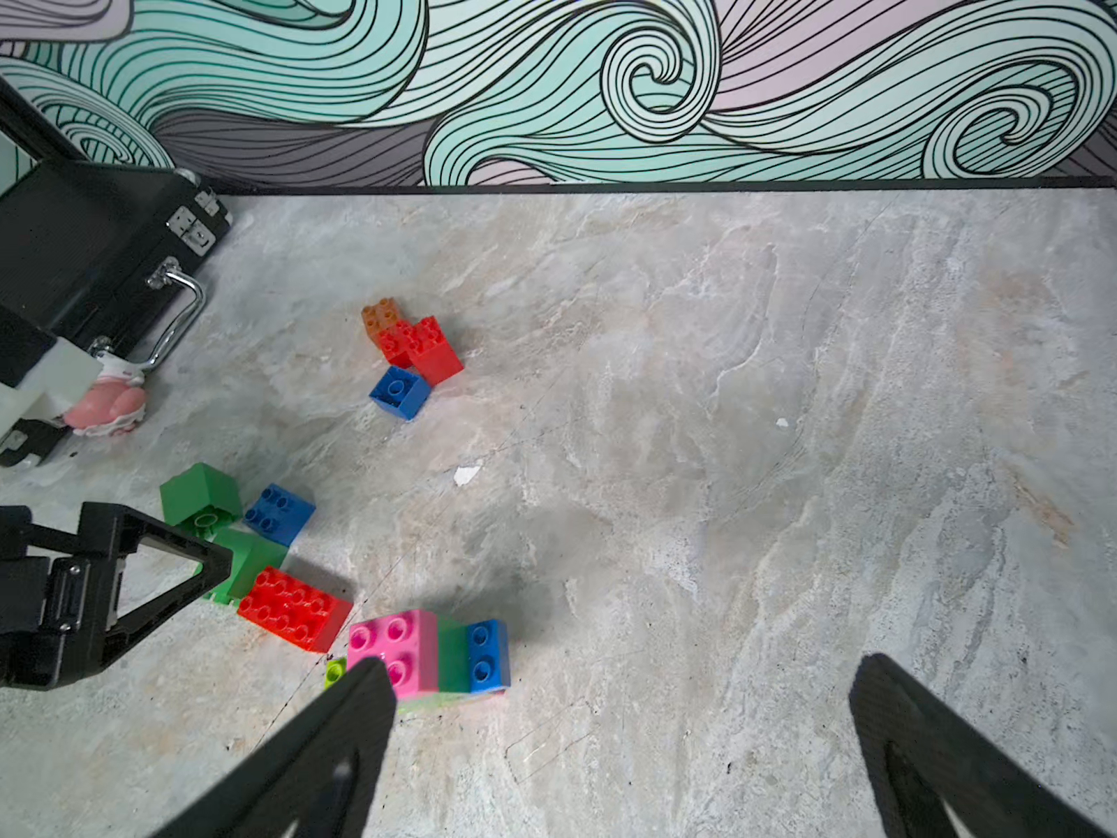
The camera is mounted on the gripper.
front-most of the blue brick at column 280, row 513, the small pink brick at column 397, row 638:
The small pink brick
